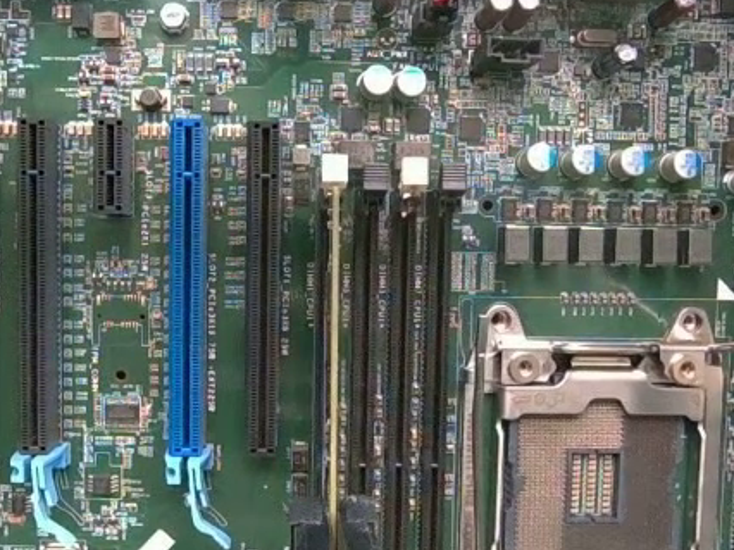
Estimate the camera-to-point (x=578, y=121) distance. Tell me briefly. Close to 7.9 inches.
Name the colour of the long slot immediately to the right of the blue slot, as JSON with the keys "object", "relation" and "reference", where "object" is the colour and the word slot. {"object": "black slot", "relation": "right of", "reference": "blue slot"}
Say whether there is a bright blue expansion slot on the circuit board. Yes, there is a bright blue expansion slot on the board.
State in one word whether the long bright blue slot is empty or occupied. Empty
